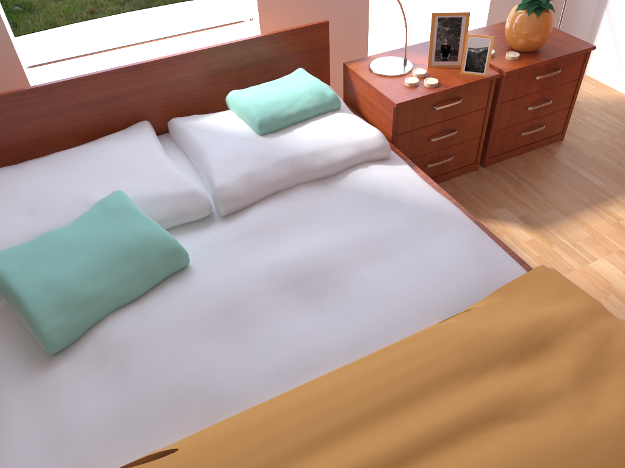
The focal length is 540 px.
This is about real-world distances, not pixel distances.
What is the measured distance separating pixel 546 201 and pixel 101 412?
171 cm

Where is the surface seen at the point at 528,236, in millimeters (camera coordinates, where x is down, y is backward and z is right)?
(8, -1930, 771)

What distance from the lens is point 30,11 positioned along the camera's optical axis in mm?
3592

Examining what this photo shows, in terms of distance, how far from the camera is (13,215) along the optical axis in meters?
1.51

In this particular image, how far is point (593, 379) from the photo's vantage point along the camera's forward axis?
3.64ft

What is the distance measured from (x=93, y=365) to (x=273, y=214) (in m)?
0.63

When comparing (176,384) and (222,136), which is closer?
(176,384)

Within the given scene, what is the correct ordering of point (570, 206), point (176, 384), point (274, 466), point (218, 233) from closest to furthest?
point (274, 466)
point (176, 384)
point (218, 233)
point (570, 206)

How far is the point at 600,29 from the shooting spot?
2.66 meters

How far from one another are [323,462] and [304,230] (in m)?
0.70

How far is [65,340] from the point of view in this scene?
1.22 m

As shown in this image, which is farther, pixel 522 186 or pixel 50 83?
pixel 522 186

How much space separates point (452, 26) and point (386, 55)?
0.28 metres

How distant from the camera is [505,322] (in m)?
1.21

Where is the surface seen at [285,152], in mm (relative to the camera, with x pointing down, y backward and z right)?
(-256, -1687, -83)

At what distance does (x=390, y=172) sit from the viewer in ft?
5.59

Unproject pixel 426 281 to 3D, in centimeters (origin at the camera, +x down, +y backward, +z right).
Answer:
(12, -137, 29)

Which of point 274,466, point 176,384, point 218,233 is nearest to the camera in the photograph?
point 274,466

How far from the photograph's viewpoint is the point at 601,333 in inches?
46.8

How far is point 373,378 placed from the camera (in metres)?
1.13

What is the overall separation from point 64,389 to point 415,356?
0.76m

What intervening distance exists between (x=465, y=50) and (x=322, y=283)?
107 cm

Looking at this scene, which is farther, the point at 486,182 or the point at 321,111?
the point at 486,182
